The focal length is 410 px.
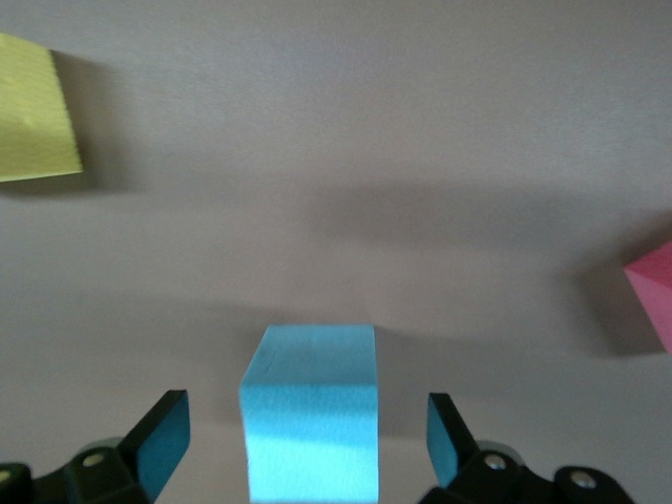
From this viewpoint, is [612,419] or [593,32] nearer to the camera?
[593,32]

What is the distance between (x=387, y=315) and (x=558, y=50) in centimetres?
15.2

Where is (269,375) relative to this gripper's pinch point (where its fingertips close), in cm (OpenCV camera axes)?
(-1.9, -0.7, 1.2)

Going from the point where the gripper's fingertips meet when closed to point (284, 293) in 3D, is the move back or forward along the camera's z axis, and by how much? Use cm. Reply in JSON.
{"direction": "forward", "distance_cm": 5.7}

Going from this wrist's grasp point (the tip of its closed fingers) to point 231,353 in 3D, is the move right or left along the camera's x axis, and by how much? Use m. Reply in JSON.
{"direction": "left", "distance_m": 0.050}

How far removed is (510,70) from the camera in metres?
0.189

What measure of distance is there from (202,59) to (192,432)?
0.209 meters

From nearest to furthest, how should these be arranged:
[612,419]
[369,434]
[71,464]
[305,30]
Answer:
[71,464] < [369,434] < [305,30] < [612,419]

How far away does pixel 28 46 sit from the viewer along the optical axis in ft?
0.585

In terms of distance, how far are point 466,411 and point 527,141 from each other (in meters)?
0.152

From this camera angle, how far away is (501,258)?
212 mm

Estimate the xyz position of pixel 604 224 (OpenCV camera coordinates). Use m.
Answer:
(0.135, -0.015, 0.205)

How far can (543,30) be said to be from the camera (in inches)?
7.27

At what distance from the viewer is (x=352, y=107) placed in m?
0.196

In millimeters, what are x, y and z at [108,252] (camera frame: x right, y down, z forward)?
(-125, -1, 219)

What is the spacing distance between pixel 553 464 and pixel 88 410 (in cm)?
28.3

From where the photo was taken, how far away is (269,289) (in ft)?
0.724

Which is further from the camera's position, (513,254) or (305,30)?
(513,254)

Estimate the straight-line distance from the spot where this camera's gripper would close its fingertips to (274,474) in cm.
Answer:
3.9

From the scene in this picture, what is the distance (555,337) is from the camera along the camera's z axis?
0.222 m

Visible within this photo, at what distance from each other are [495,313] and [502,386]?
0.046m

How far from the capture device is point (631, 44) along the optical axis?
185 mm

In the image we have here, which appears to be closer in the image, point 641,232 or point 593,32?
point 593,32

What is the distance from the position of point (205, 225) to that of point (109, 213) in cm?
5.1

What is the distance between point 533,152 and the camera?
7.79 inches

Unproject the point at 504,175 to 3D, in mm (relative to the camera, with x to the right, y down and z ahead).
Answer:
(82, -39, 201)

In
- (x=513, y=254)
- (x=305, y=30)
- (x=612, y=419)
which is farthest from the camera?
(x=612, y=419)
